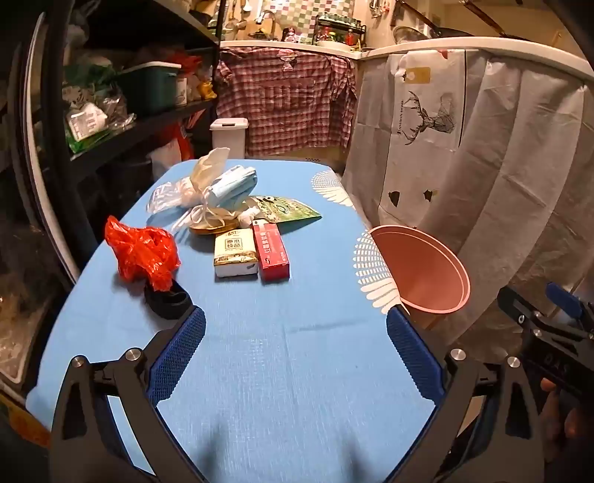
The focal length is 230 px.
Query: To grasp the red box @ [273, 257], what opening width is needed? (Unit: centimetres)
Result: 3.4 centimetres wide.
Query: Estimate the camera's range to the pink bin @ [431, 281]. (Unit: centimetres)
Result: Approximately 48.0 centimetres.
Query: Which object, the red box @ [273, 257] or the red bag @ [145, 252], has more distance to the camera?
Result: The red box is further.
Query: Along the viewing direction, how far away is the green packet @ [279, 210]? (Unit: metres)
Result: 0.369 metres, roughly.
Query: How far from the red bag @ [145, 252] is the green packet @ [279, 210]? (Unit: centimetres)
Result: Roughly 22.4 centimetres in a straight line.
